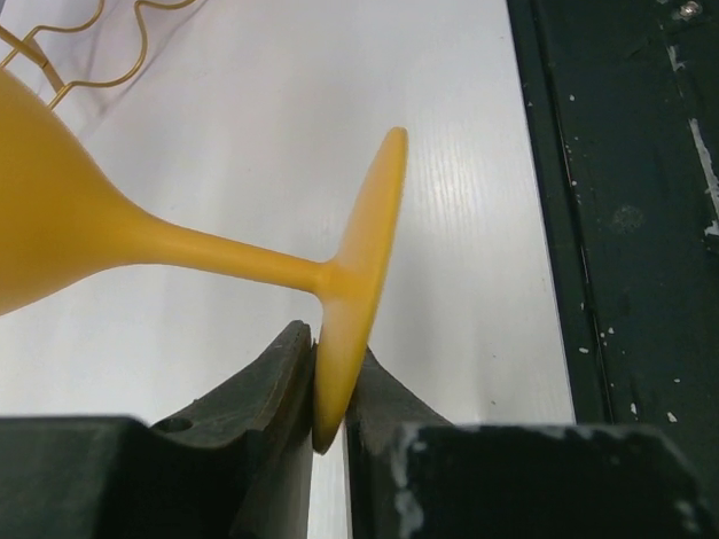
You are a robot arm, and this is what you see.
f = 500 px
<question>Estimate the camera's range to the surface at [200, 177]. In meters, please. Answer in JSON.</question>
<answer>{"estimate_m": 0.413}</answer>
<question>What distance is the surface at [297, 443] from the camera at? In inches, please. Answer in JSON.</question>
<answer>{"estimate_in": 4.2}</answer>
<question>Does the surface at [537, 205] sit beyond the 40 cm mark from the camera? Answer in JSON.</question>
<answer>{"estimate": false}</answer>
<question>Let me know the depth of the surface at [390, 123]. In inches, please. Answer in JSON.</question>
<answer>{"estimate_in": 13.9}</answer>
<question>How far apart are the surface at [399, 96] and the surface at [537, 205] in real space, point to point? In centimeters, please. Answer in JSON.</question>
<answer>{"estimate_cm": 13.2}</answer>
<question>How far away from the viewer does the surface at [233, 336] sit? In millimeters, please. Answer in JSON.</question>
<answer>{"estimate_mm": 341}</answer>
